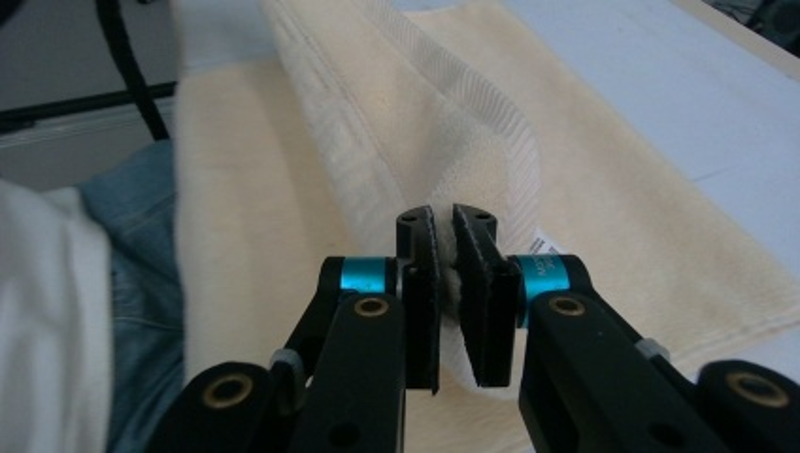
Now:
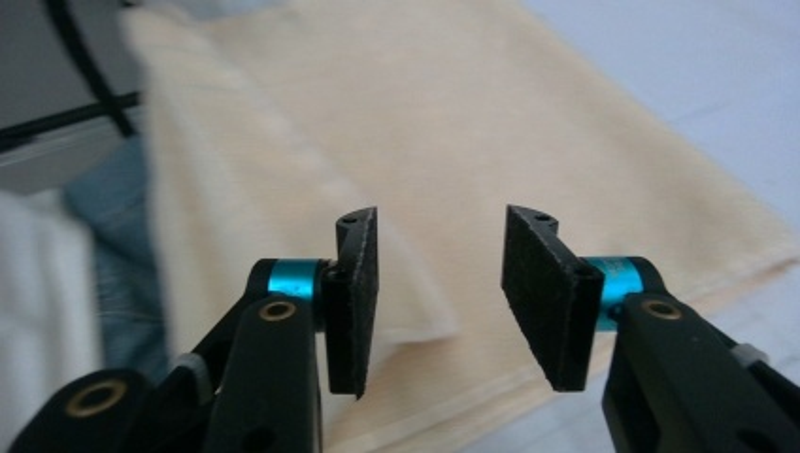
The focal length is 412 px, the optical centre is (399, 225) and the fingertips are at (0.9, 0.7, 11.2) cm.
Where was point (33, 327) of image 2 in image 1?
[51, 329]
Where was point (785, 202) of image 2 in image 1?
[786, 264]
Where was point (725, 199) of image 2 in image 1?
[734, 252]
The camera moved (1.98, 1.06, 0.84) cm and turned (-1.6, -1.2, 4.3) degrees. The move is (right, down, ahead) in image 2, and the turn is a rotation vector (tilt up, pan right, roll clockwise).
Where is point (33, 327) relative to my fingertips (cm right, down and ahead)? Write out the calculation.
Match in image 1: (51, 329)
Lens distortion: small
Without the rotation = (51, 329) rotated by (1.6, 1.2, -4.3) degrees = (76, 340)
Shift in x = 76 − 33 = 43 px
Pixels from centre = 76 − 399 = -323 px
Depth = (focal length × move right − pixels from centre × move ahead) / shift = (412 × 1.98 − (-323) × 0.84) / 43 = (815.76 − (-271.32)) / 43 = 1087.08 / 43 = 25.3 cm
Right of the camera ≈ -22.7 cm
Down from the camera ≈ 6.3 cm
Offset = (right, down, depth) − fingertips = (-22.7, 6.3, 25.3) − (0.9, 0.7, 11.2) = (-23.6, 5.6, 14.1) cm
Between the fingers? no
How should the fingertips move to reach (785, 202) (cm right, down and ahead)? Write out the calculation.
Match in image 1: (786, 264)
Lens distortion: small
Without the rotation = (786, 264) rotated by (1.6, 1.2, -4.3) degrees = (804, 223)
Shift in y = 223 − 202 = 21 px
Pixels from centre = 223 − 225 = -2 px
Depth = (focal length × move down − pixels from centre × move ahead) / shift = (412 × 1.06 − (-2) × 0.84) / 21 = (436.72 − (-1.68)) / 21 = 438.4 / 21 = 20.9 cm
Right of the camera ≈ 19.8 cm
Down from the camera ≈ -1.2 cm
Offset = (right, down, depth) − fingertips = (19.8, -1.2, 20.9) − (0.9, 0.7, 11.2) = (18.9, -1.9, 9.7) cm
Between the fingers? no
